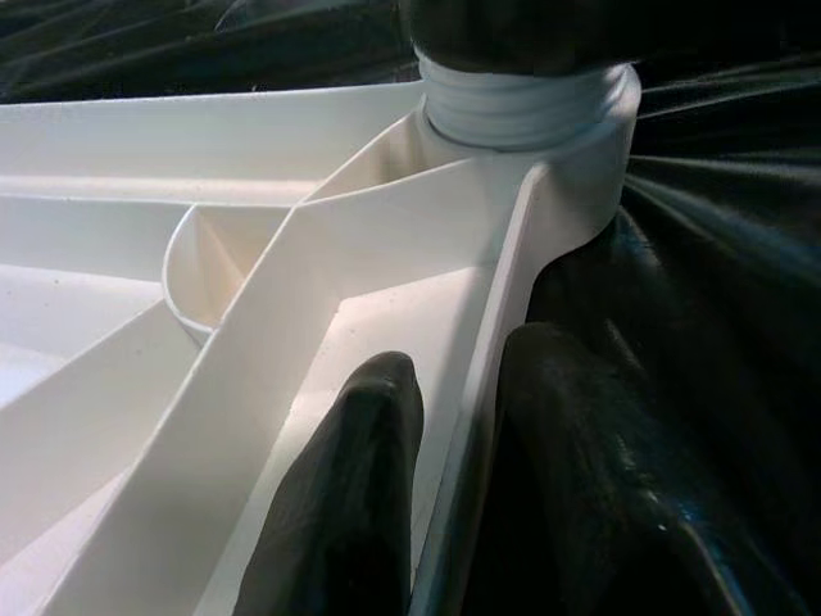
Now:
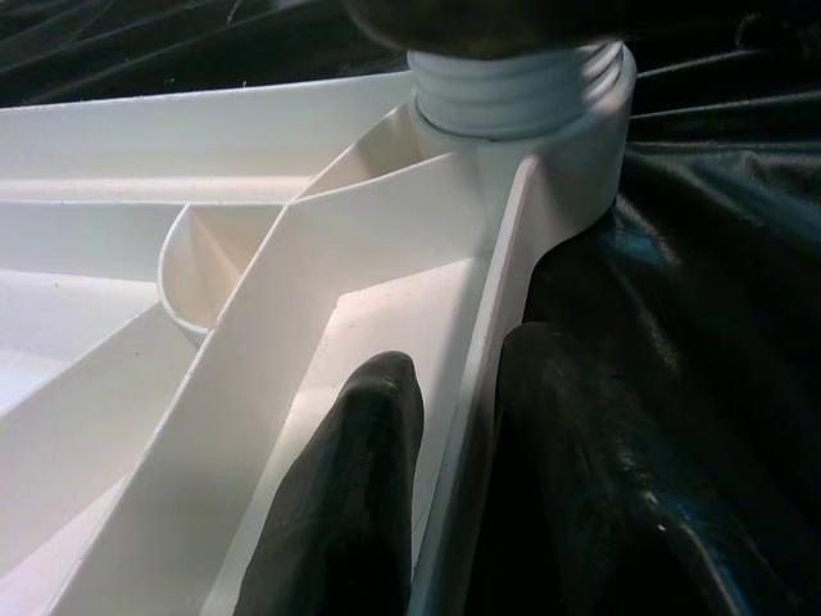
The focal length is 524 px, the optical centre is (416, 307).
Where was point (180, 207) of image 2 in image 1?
[186, 207]
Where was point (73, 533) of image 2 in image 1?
[69, 528]
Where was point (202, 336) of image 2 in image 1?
[206, 335]
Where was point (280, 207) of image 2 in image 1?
[287, 210]
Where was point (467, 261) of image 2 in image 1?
[471, 269]
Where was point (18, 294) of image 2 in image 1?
[19, 289]
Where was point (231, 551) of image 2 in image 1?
[228, 549]
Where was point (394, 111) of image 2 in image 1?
[403, 119]
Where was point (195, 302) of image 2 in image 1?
[200, 300]
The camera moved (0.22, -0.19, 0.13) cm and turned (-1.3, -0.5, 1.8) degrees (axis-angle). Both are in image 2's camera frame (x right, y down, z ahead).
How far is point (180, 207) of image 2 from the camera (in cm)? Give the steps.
Match in image 1: (186, 207)
Lens distortion: small
With the camera's turn undone = (186, 207) rotated by (1.3, 0.5, -1.8) degrees = (187, 202)
Shift in x = 187 - 180 = 7 px, too small to triangulate
Estimated depth ≈ 15.8 cm
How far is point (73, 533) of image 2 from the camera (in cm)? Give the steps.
Match in image 1: (69, 528)
Lens distortion: small
With the camera's turn undone = (69, 528) rotated by (1.3, 0.5, -1.8) degrees = (86, 523)
Shift in x = 86 - 73 = 13 px
Pixels from centre = 86 - 416 = -330 px
Depth = (focal length · move right - pixels from centre · move ahead) / shift = (524 · 0.22 - (-330) · 0.13) / 13 = (115.28 - (-42.9)) / 13 = 158.18 / 13 = 12.2 cm
